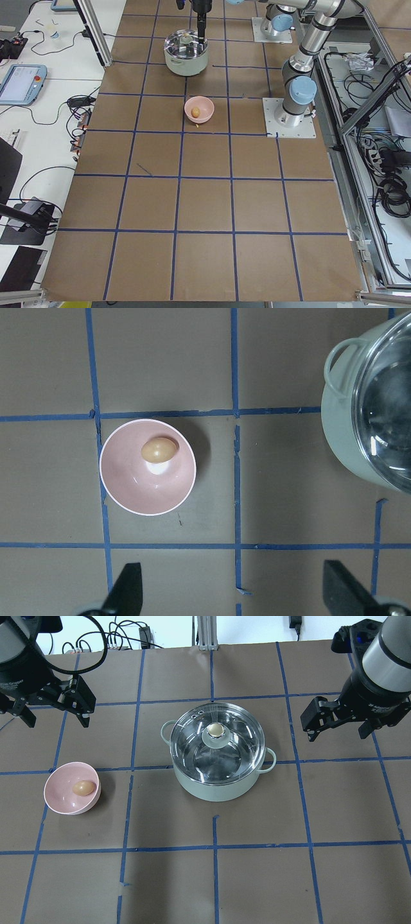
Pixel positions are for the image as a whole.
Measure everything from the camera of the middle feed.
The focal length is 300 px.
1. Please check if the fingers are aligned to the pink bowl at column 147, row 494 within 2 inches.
No
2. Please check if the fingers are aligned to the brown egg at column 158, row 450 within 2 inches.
No
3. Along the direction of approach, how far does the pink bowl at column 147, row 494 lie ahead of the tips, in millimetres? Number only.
341
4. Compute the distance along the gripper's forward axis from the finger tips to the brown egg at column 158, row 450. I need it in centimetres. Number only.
32.9
